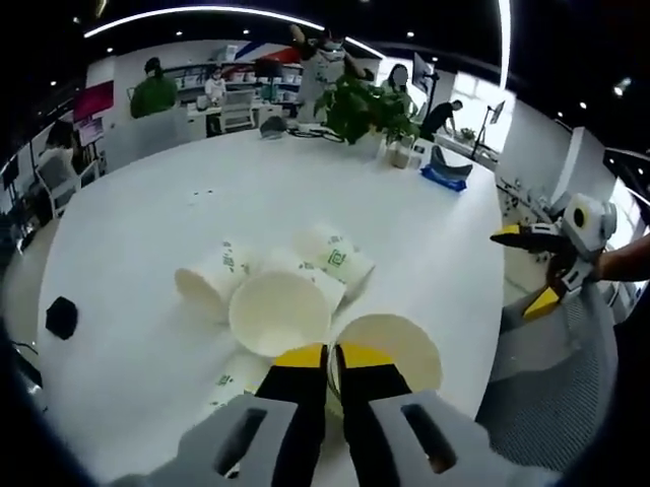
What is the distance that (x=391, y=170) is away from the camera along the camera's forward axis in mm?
673

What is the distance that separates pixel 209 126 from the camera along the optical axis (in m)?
2.145

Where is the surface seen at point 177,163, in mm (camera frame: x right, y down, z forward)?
(-506, -262, 544)

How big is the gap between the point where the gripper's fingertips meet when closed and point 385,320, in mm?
37

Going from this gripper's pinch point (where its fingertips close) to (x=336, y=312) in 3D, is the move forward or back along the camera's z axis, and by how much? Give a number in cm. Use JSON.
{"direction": "forward", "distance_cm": 11.5}

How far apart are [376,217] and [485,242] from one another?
0.282 m

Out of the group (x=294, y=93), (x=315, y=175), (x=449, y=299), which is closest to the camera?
(x=449, y=299)

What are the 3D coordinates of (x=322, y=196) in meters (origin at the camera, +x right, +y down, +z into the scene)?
(-0.016, -0.100, 0.452)

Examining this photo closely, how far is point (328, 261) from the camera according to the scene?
9.01 inches

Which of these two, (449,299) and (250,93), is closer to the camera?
(449,299)

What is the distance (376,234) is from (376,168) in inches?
14.69

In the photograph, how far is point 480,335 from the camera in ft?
0.736

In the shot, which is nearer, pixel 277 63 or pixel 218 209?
pixel 218 209

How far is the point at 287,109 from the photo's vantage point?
14.828ft

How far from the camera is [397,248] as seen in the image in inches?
13.77

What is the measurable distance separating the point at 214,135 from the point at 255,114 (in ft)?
2.165

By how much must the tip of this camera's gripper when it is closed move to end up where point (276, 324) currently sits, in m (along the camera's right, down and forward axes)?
(-0.035, 0.007, 0.018)

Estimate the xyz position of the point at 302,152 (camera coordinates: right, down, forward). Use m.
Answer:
(-0.096, -0.310, 0.691)

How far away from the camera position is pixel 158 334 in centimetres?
16.8

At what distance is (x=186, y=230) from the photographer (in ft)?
1.006

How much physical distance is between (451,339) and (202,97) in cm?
515.4

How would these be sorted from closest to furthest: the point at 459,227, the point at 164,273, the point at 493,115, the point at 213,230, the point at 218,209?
the point at 164,273 → the point at 213,230 → the point at 218,209 → the point at 459,227 → the point at 493,115

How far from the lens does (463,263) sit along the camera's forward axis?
0.343 metres

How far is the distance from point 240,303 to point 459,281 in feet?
1.055

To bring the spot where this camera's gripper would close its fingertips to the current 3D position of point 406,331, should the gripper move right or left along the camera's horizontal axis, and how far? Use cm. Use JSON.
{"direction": "right", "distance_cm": 5.2}

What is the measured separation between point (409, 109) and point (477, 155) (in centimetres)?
267.2

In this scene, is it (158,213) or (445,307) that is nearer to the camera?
(445,307)
